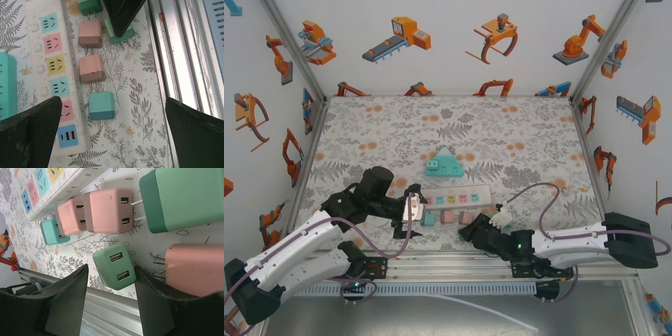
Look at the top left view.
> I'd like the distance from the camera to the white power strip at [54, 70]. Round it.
about 30 centimetres
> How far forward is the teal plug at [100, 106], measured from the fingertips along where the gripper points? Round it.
about 7 centimetres
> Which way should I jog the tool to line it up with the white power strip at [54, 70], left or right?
left
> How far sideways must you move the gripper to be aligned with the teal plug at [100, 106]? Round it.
left by 2 centimetres
